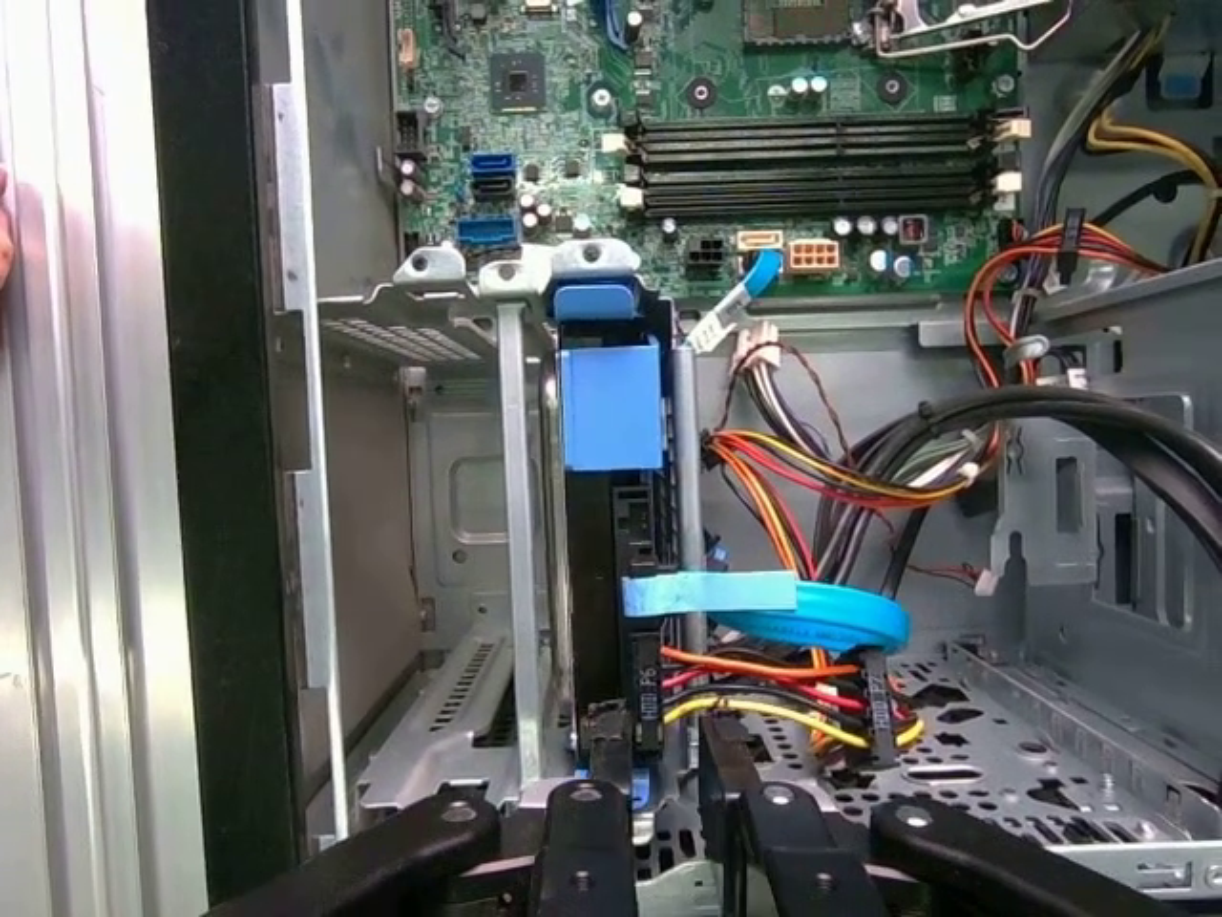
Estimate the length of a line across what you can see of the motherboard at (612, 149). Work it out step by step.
Actual span ≈ 23.4 cm
Endpoints: (396, 149), (1001, 149)
Apparent span = 1001 - 396 = 605 px
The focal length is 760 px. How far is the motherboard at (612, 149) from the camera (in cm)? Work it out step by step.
Depth = focal length × actual span / apparent span = 760 × 23.4 / 605 = 29.4 cm
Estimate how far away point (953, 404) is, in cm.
25.6
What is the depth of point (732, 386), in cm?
31.2
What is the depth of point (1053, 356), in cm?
27.4
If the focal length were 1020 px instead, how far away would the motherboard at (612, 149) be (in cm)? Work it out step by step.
Depth = focal length × actual span / apparent span = 1020 × 23.4 / 605 = 39.5 cm
